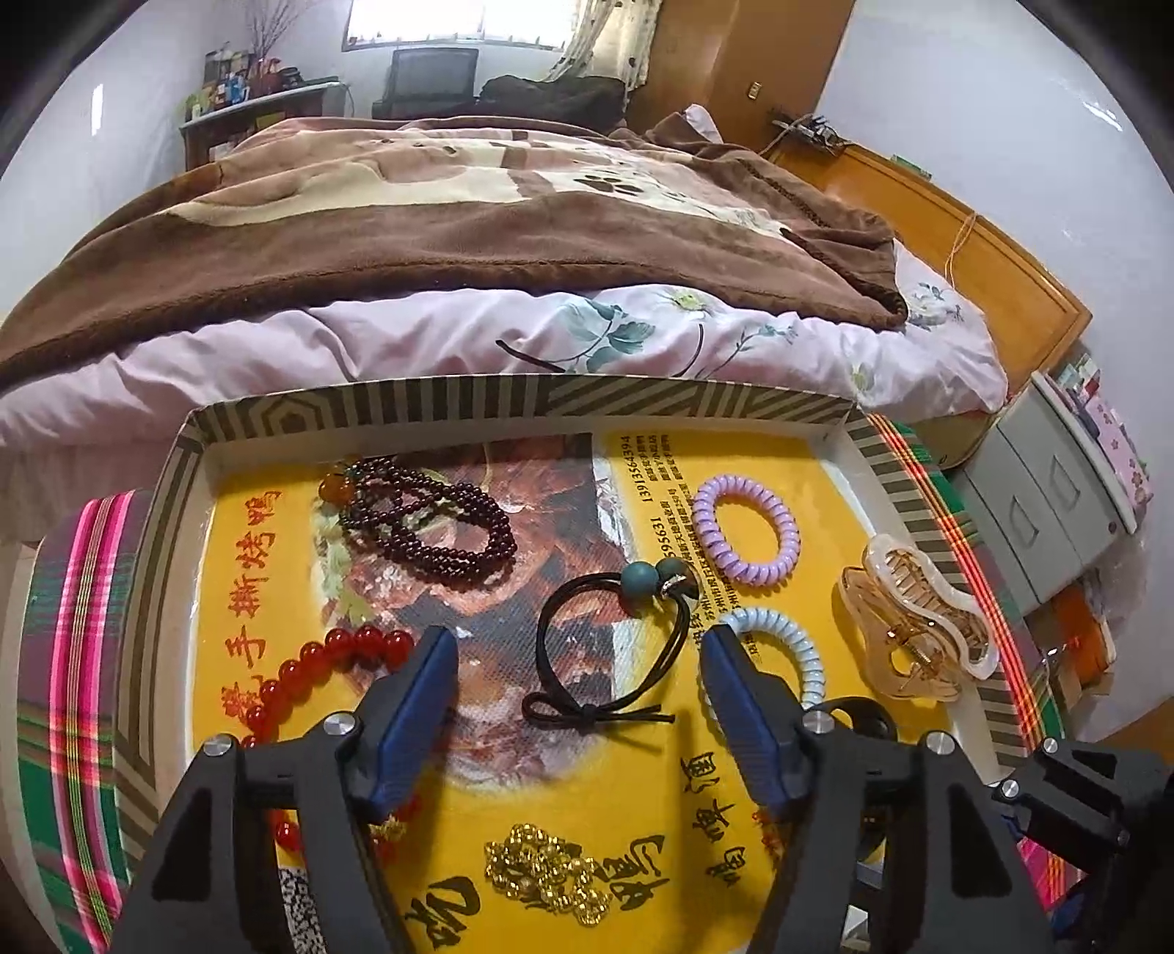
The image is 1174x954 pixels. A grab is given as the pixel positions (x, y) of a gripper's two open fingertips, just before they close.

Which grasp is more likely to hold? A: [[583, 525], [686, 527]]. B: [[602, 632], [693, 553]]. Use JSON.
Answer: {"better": "B", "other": "misses"}

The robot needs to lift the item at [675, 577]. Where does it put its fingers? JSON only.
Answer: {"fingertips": [[617, 631], [693, 566]]}

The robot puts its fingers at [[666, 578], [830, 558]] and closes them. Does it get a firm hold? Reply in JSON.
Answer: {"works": false, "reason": "slips"}

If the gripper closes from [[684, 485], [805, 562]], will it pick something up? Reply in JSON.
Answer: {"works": true}

